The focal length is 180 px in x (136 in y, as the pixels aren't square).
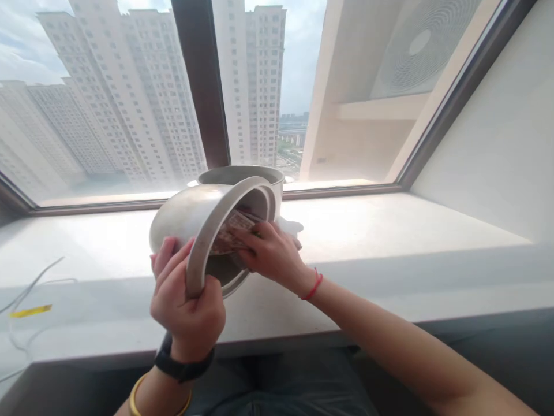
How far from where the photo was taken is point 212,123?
461mm

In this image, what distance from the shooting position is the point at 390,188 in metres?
0.826

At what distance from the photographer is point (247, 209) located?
36.6cm

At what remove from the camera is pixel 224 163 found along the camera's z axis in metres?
0.548

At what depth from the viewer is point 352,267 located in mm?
434

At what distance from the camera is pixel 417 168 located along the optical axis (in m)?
0.751

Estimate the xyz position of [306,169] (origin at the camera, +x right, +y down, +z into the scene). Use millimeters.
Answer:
(244, -452, 1635)

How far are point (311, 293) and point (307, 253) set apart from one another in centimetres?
19.8

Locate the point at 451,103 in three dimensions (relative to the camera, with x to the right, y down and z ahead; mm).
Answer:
(488, -396, 605)

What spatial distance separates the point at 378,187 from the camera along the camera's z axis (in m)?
0.818

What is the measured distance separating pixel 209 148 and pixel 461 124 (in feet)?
2.421

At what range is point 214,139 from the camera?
19.33 inches

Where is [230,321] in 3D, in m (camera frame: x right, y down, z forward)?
(-0.079, 0.250, 0.294)

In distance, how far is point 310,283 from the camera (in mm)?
264
